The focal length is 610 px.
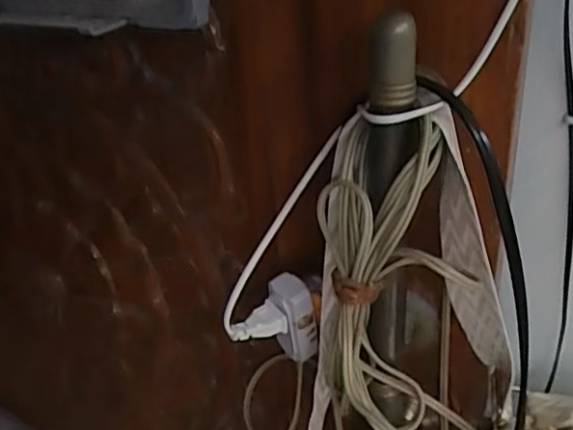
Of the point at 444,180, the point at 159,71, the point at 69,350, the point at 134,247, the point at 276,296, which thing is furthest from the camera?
the point at 69,350

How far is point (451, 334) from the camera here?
456 mm

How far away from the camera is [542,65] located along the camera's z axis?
41.9 centimetres

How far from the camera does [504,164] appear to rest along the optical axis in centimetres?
40.9

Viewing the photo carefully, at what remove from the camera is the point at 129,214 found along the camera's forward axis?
23.29 inches

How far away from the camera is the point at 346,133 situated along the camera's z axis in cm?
38.3

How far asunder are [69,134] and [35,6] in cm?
11.3

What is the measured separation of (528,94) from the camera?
16.67 inches

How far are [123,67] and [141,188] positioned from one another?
11.4 centimetres

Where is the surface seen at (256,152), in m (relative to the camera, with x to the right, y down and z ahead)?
(-0.029, -0.060, 0.592)

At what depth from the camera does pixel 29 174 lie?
0.627 m

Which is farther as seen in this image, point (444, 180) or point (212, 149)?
point (212, 149)

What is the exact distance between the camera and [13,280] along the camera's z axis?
29.28 inches

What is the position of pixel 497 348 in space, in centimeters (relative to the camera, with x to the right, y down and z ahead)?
(14.7, 9.3, 42.7)

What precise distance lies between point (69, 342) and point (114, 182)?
27.3 centimetres

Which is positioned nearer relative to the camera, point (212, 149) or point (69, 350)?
point (212, 149)

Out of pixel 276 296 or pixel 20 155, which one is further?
pixel 20 155

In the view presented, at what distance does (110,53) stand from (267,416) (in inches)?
14.77

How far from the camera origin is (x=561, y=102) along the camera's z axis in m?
0.438

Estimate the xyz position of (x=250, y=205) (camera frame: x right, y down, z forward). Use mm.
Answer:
(-32, -8, 538)

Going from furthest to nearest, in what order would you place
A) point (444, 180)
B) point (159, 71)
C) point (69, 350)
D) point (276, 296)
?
point (69, 350) → point (159, 71) → point (276, 296) → point (444, 180)

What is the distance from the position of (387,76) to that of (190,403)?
469 mm

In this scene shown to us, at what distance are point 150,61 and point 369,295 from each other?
26.2 cm
